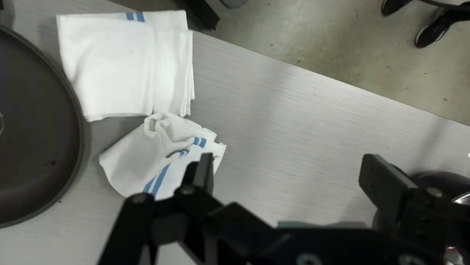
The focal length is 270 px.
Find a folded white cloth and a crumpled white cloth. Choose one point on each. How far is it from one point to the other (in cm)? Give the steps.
Folded white cloth: pixel (114, 70), depth ≈ 40.6 cm
Crumpled white cloth: pixel (139, 158), depth ≈ 46.8 cm
Offset across the image ≈ 14.0 cm
Depth offset = 46.8 − 40.6 = 6.2 cm
Straight-line distance = √(offset across the image² + depth offset²) = √(14.0² + 6.2²) = 15.3 cm
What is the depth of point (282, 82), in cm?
47.9
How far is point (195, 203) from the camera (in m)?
0.107
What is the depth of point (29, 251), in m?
0.485
